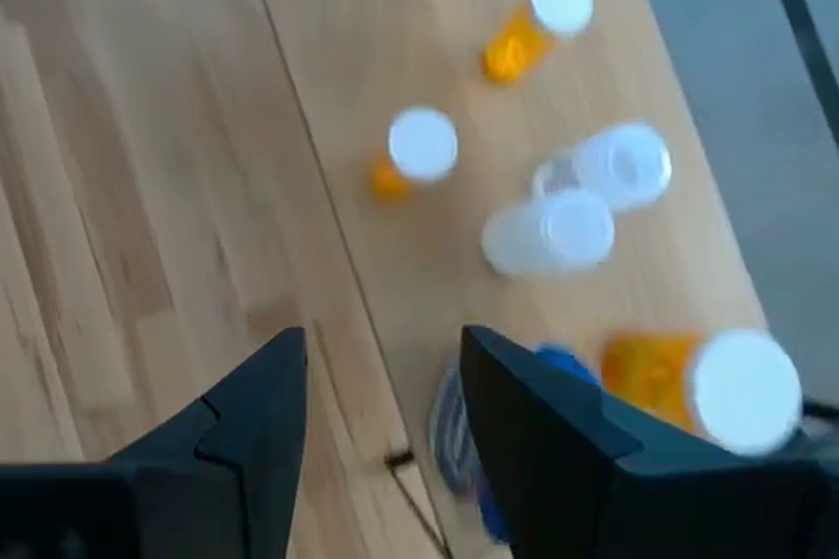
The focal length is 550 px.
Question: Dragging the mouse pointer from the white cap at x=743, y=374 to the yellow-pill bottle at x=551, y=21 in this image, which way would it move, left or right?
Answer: Left.

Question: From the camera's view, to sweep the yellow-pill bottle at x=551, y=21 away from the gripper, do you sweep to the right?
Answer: Yes.

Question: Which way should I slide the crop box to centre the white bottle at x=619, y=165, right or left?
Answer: Right.

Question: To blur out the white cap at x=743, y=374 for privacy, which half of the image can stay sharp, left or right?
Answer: Left.

